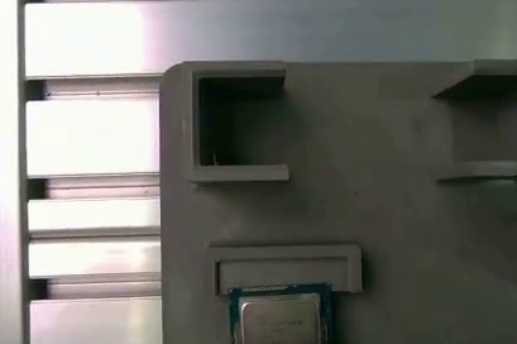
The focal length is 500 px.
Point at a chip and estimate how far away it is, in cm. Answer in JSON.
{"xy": [273, 319], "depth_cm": 18.1}
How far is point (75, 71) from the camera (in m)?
0.201
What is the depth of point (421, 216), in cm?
19.8
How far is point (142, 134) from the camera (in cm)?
20.2
